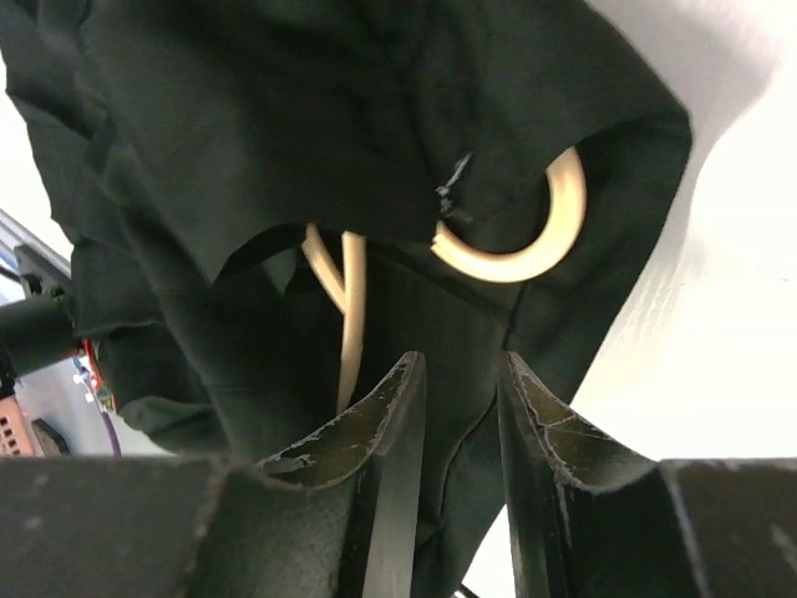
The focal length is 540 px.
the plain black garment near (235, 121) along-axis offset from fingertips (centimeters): 4
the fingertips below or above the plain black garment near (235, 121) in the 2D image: below
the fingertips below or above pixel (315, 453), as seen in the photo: above
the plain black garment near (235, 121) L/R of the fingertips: left
